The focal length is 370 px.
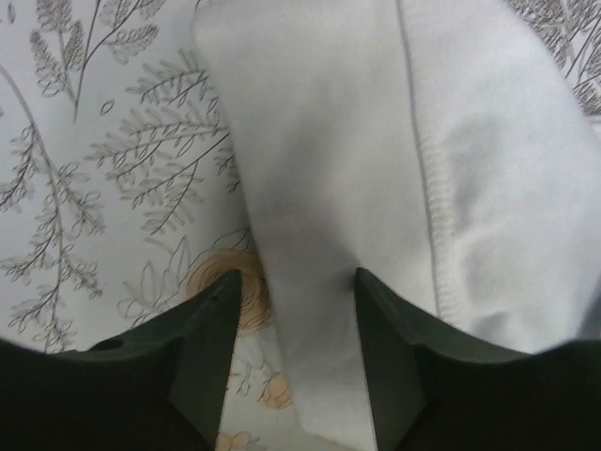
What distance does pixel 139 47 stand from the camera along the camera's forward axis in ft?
0.404

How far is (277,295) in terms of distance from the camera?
0.487 feet

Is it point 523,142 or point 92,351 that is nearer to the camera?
point 92,351

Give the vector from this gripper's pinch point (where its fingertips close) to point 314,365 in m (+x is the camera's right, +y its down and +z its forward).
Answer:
(0.007, 0.039, 0.008)

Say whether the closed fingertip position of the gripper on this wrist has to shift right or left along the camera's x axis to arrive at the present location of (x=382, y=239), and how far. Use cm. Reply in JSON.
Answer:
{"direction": "right", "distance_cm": 3.3}

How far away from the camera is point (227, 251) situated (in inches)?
5.89

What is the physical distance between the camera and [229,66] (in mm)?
130

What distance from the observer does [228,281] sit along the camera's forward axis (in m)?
0.126

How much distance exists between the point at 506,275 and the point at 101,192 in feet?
0.516

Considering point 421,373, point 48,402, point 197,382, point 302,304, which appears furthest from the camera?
point 302,304

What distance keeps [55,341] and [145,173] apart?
78mm

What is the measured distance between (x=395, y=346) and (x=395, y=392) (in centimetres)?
1.0

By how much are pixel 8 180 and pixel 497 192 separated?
0.175m

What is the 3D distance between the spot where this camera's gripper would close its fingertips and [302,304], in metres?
0.011

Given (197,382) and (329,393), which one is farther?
(329,393)

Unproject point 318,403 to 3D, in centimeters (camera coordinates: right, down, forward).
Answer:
(0.8, 7.6, 16.1)

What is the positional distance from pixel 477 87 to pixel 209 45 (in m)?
0.096

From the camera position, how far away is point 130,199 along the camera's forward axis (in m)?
0.137

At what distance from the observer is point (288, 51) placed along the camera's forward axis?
0.428 ft

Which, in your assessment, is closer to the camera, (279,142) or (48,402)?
(48,402)

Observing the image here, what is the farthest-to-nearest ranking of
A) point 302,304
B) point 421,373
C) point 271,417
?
point 271,417 → point 302,304 → point 421,373

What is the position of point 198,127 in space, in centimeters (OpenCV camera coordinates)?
(-3.7, -3.7, 13.4)

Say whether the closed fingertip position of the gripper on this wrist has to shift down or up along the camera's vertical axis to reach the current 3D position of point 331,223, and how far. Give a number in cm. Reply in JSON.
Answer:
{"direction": "up", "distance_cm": 2.2}

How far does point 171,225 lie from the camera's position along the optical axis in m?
0.142

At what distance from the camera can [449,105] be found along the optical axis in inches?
5.21

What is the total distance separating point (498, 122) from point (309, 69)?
7.1 centimetres

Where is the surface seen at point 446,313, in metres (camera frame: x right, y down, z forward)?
(0.058, 0.033, 0.146)
